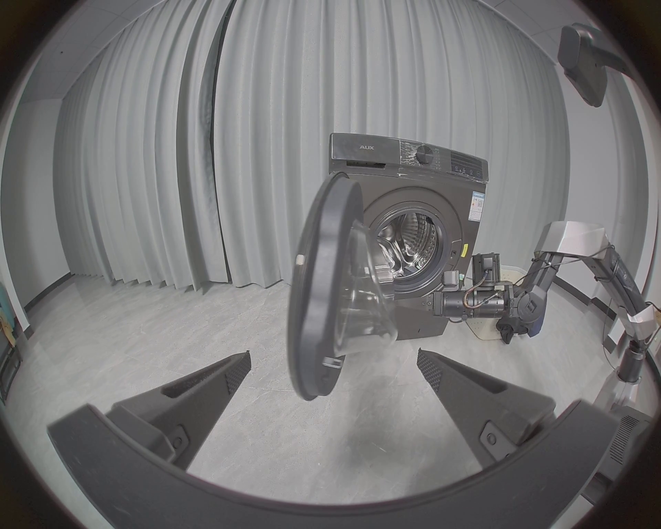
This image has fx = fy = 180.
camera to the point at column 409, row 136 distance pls About 892 mm.
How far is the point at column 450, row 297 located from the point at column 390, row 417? Just about 486 mm.
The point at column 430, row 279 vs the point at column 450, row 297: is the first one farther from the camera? Yes.
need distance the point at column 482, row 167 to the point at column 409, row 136 roughly 604 mm
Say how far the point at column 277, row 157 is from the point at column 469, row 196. It comes to 970 mm.
